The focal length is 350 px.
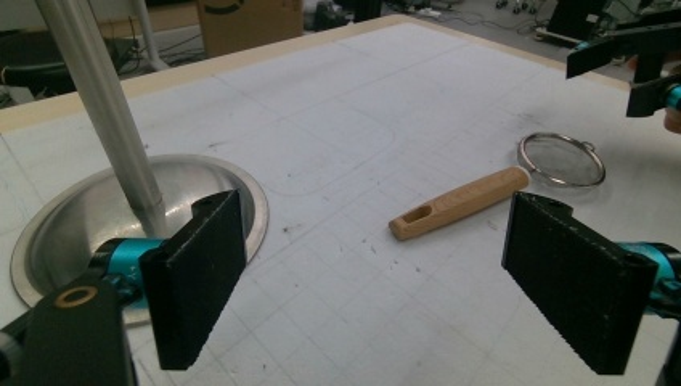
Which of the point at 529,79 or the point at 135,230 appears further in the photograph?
the point at 529,79

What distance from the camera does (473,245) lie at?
0.237 meters

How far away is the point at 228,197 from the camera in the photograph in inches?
3.60

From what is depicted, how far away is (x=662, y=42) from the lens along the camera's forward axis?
286mm

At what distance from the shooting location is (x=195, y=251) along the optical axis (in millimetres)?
74

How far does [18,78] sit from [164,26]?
153.5 cm

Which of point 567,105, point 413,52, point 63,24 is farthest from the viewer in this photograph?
point 413,52

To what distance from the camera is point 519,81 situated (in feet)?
1.523

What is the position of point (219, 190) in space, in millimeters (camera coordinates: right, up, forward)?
(-89, 2, 256)

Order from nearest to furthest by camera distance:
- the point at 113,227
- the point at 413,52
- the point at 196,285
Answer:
the point at 196,285 < the point at 113,227 < the point at 413,52

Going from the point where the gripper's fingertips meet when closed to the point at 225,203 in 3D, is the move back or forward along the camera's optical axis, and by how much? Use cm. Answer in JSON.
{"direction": "back", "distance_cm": 2.4}

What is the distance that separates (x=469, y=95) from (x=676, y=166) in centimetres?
21.0

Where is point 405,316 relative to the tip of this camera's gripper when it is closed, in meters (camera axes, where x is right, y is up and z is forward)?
(0.027, -0.061, 0.081)

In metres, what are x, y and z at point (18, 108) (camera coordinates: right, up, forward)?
(-0.303, 0.080, 0.325)

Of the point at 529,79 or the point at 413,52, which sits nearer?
the point at 529,79

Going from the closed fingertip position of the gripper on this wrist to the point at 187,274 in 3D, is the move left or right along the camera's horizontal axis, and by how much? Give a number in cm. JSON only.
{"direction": "left", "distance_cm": 4.1}

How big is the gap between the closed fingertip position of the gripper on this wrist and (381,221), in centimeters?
13.7

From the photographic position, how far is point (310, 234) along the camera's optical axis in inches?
9.23

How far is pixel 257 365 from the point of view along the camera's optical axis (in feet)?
0.554

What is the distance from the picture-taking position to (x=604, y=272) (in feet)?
0.218

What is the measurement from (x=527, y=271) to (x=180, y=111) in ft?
1.111

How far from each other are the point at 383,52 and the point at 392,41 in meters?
0.056

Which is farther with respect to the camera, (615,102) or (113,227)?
(615,102)

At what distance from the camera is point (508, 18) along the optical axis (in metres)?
3.146

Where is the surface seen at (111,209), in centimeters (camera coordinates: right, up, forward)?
(-15.3, -1.1, 23.1)

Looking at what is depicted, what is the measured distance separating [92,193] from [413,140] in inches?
10.34

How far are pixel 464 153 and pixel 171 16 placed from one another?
2.420 meters
